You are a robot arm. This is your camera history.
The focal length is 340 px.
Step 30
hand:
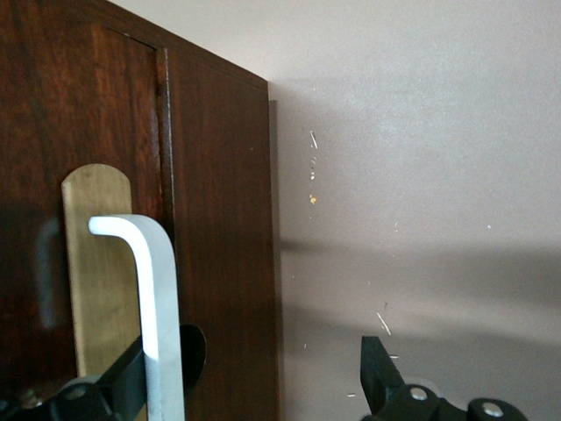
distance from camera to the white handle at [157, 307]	0.12 m
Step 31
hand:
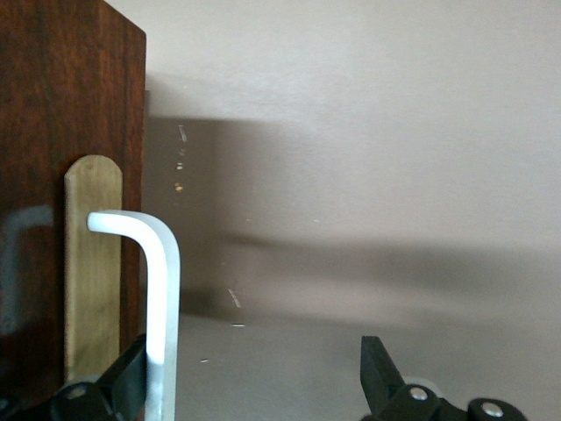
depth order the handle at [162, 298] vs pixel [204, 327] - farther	pixel [204, 327]
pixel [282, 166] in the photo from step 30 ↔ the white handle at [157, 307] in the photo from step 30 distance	0.16 m
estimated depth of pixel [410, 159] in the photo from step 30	0.22 m
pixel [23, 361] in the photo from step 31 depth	0.12 m
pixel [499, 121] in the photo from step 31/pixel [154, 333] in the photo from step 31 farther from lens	pixel [499, 121] in the photo from step 31
